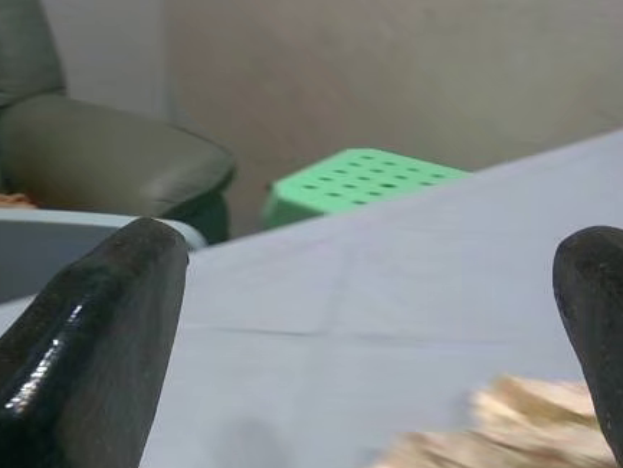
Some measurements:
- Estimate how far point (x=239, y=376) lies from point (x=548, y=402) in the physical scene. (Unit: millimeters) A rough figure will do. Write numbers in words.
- One hundred thirty-one millimetres
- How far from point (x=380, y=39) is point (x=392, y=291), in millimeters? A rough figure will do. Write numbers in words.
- Seven hundred thirty-three millimetres
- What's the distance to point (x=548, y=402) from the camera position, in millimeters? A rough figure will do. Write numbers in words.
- Two hundred thirty-eight millimetres
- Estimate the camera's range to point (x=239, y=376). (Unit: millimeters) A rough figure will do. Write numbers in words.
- Two hundred sixty-three millimetres
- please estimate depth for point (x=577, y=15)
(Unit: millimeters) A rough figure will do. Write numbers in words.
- Seven hundred ninety-one millimetres
